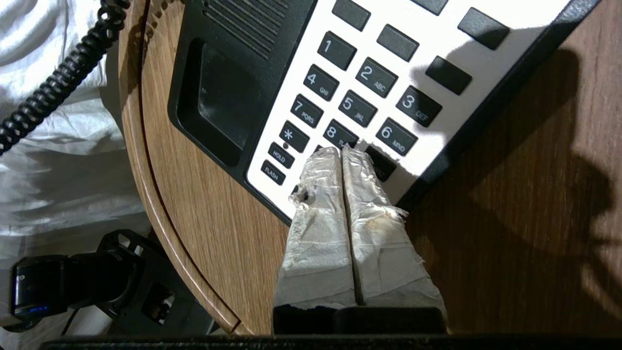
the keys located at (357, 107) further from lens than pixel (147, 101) No
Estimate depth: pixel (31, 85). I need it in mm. The depth is 342 millimetres.
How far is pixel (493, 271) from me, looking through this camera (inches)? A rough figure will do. I'd estimate 6 inches.
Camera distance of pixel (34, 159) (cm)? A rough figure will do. I'd estimate 44 centimetres.
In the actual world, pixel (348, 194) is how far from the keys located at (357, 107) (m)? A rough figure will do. Estimated: 0.04 metres.
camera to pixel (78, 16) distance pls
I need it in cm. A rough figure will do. It's 33 centimetres away.
